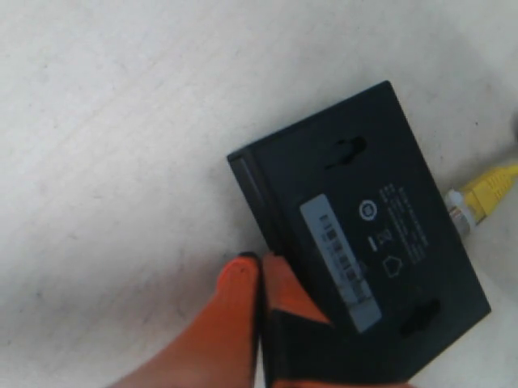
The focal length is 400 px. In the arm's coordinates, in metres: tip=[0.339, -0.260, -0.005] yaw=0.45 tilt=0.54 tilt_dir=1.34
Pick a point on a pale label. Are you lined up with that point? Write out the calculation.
Pale label: at (340, 254)
Where the gripper would land: (256, 278)
Error right in the picture: about 0.015 m
Error up in the picture: about 0.010 m
Picture right, in the arm's axes = (cos(yaw), sin(yaw)) = (cos(0.45), sin(0.45)) = (0.900, 0.435)
Picture up, in the arm's axes = (-sin(yaw), cos(yaw)) = (-0.435, 0.900)
Move = error right * picture right + error up * picture up = 0.015 * (0.900, 0.435) + 0.010 * (-0.435, 0.900) = (0.009, 0.016) m
New position = tip + move = (0.339, -0.260) + (0.009, 0.016) = (0.348, -0.244) m
Distance to move = sqrt(0.009^2 + 0.016^2) = 0.018 m
Lined up (within 0.02 m)? 0.018 < 0.02, so yes
